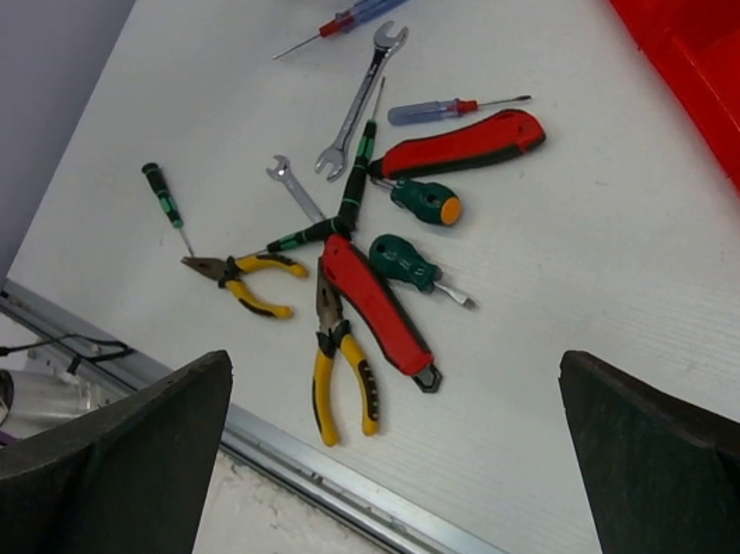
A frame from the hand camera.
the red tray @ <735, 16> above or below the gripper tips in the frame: above
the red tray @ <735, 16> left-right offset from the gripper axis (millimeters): 235 to the right
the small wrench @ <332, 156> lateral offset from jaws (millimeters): 60 to the left
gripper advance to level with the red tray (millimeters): 301
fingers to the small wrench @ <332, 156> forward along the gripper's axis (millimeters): 355
